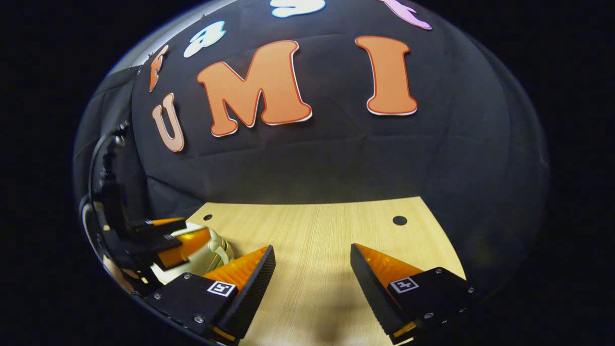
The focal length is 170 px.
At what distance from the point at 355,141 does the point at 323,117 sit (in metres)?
0.129

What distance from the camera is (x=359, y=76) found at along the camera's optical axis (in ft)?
1.194

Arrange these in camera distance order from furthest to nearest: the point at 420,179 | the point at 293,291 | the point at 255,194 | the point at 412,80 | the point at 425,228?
1. the point at 255,194
2. the point at 420,179
3. the point at 425,228
4. the point at 412,80
5. the point at 293,291

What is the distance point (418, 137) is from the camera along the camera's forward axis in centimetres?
43.7

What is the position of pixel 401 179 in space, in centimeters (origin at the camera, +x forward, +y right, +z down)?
(53.4, 34.9, 2.3)

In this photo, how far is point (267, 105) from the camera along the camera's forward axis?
17.02 inches

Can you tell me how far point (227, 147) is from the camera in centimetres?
54.2

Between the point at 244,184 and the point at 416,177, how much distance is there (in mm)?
695

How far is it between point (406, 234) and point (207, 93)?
2.788 feet

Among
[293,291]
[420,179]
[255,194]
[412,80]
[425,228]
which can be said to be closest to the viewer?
[293,291]

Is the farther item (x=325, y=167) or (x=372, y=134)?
(x=325, y=167)

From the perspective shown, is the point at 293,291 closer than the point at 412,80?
Yes

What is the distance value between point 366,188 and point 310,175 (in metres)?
0.219

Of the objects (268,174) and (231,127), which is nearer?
(231,127)

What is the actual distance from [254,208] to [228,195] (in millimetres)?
151

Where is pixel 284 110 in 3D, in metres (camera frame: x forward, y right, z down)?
(0.439, -0.066, -0.208)

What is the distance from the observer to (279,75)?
1.239 feet

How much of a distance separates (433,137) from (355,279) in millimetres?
559

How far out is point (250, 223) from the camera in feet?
1.978

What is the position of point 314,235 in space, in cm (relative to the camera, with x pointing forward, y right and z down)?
(50.5, 2.3, 23.6)

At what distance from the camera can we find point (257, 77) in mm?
383

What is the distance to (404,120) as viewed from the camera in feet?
1.360

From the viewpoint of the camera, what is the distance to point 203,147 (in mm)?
555
